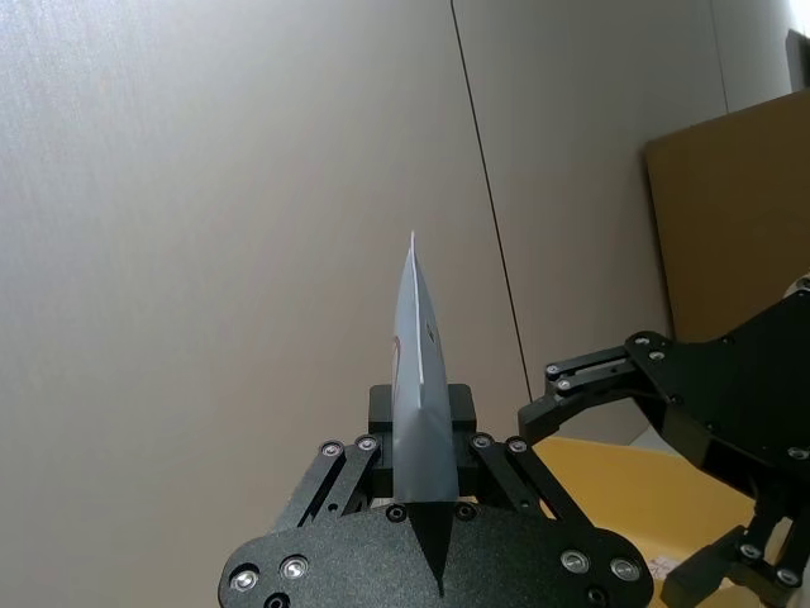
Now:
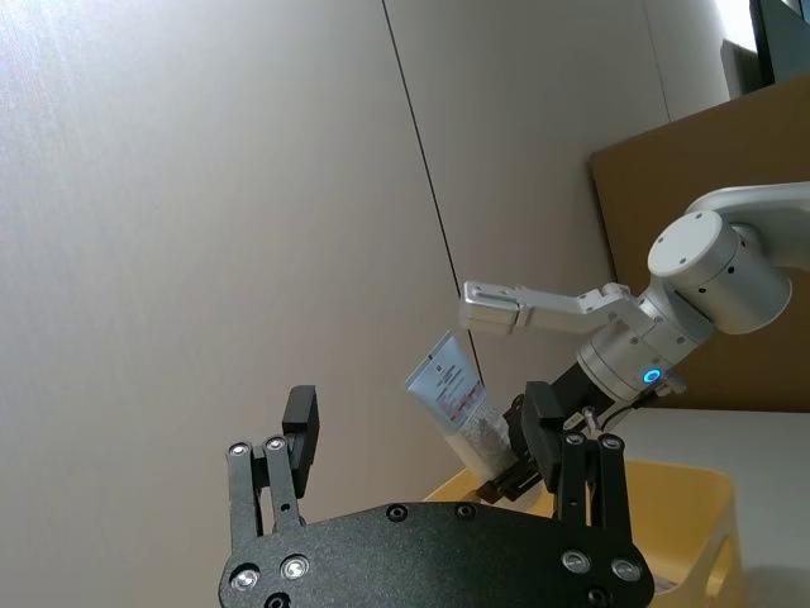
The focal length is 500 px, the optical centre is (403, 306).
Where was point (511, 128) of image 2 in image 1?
[567, 112]
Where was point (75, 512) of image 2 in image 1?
[133, 465]
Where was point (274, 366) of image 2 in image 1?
[325, 337]
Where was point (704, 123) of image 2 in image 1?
[773, 112]
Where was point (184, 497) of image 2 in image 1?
[234, 459]
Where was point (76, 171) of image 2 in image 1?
[146, 131]
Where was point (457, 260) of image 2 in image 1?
[507, 243]
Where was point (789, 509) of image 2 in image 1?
out of view
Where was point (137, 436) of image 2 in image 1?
[193, 396]
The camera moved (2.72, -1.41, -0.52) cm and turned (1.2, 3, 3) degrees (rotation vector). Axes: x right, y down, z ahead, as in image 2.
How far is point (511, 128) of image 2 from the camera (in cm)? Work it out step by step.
Same point in image 1: (567, 112)
Lens distortion: small
Corrected for the turn = (567, 112) rotated by (-1.2, -3, -3) degrees = (528, 119)
Shift in x = 528 − 511 = 17 px
Pixels from centre = 528 − 403 = 125 px
Depth = (focal length × move right − pixels from centre × move ahead) ÷ shift = (500 × 2.72 − 125 × (-0.52)) ÷ 17 = (1360 − (-65)) ÷ 17 = 1425 ÷ 17 = 83.8 cm
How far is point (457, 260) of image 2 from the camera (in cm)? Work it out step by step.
Same point in image 1: (507, 243)
Lens distortion: small
Corrected for the turn = (507, 243) rotated by (-1.2, -3, -3) degrees = (477, 250)
Shift in x = 477 − 457 = 20 px
Pixels from centre = 477 − 403 = 74 px
Depth = (focal length × move right − pixels from centre × move ahead) ÷ shift = (500 × 2.72 − 74 × (-0.52)) ÷ 20 = (1360 − (-38.48)) ÷ 20 = 1398.48 ÷ 20 = 69.9 cm
